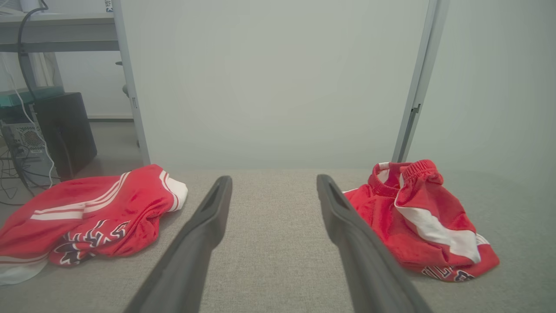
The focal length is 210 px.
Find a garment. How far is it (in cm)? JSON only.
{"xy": [408, 208], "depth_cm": 23.6}
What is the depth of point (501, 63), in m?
0.714
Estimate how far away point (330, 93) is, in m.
0.725
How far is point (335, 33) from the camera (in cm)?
65.3
